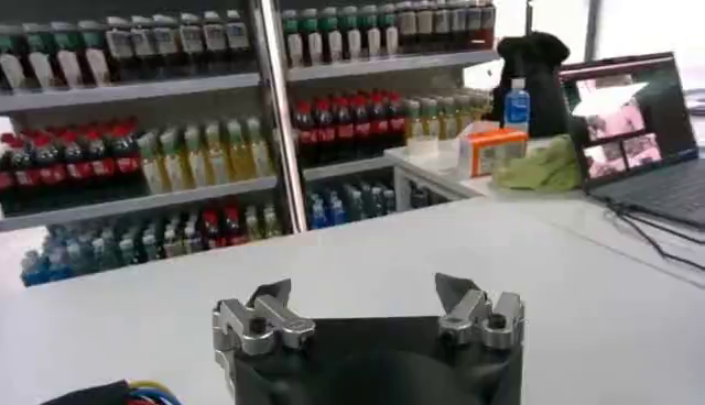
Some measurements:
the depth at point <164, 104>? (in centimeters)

Estimated at 147.7 cm.

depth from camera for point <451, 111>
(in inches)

Around 58.7 in.

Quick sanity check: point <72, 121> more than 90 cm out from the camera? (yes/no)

Yes.

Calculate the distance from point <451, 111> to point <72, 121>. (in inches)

I get 58.9 in.

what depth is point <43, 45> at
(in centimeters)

That's 110.1 cm.

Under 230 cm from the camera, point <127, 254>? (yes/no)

Yes.

